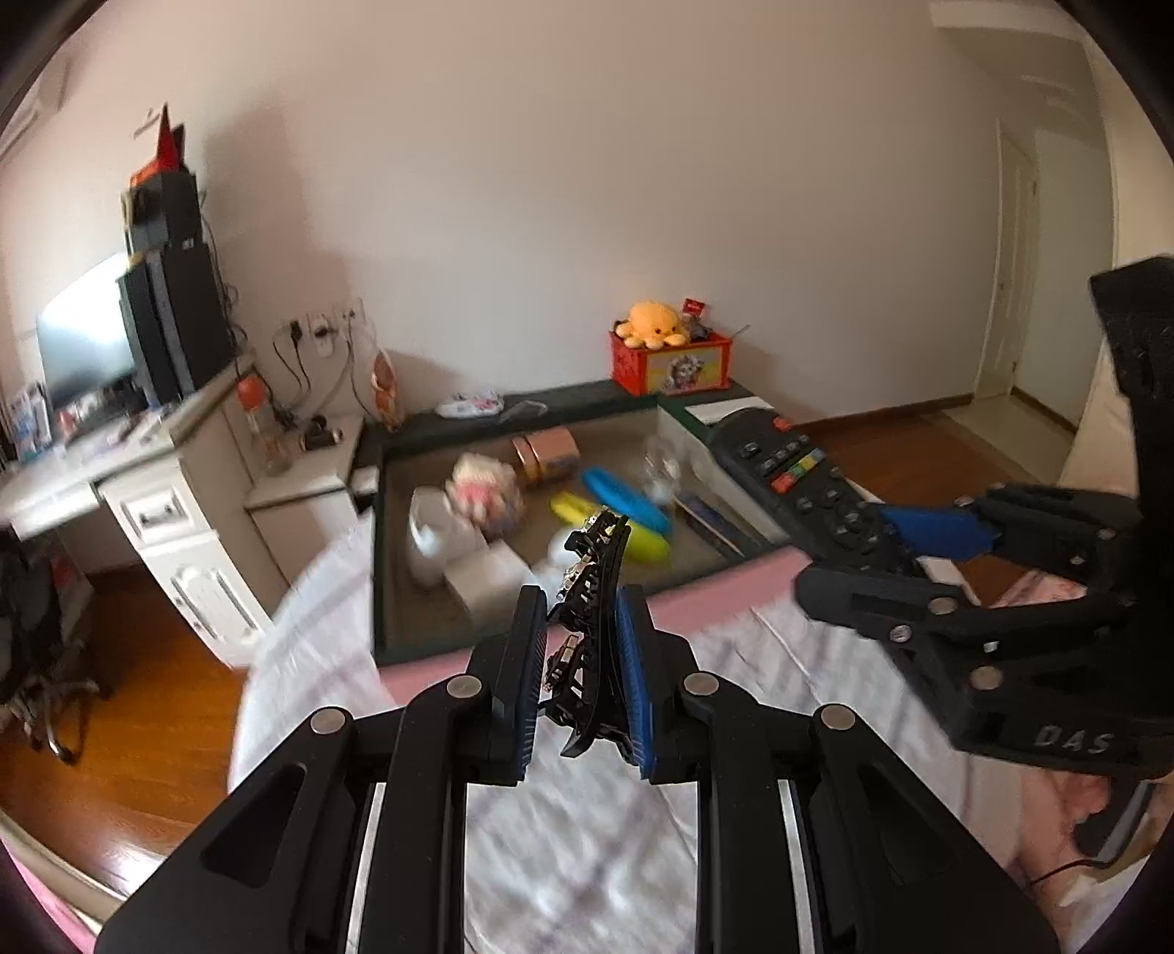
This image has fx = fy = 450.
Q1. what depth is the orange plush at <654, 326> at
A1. 117.5 cm or so.

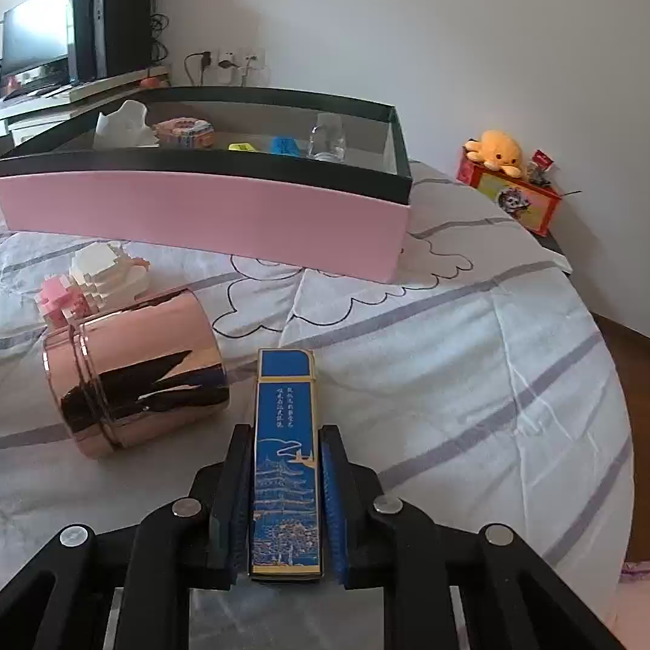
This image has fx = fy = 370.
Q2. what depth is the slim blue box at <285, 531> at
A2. 8.5 cm or so.

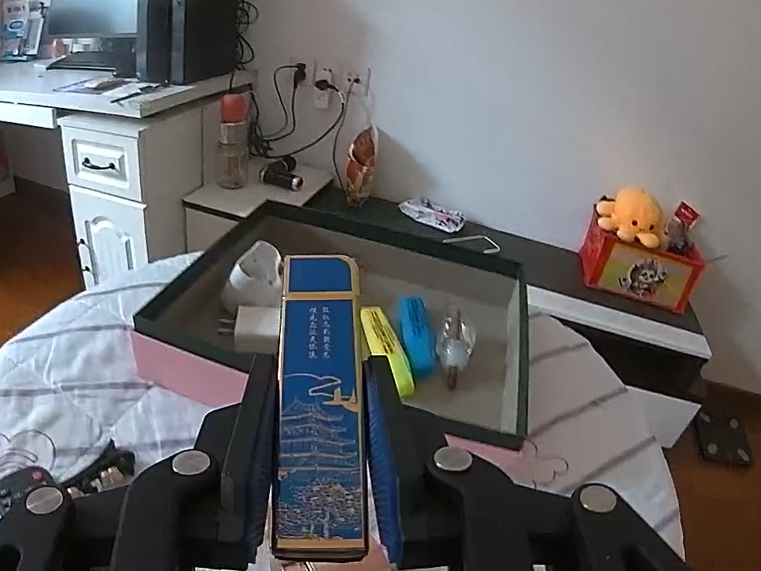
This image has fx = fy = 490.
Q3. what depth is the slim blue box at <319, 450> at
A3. 9.1 cm or so.

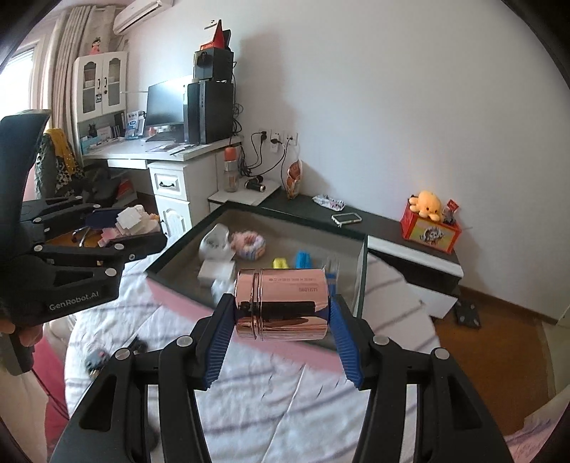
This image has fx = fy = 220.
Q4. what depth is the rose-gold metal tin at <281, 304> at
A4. 10.6 cm or so.

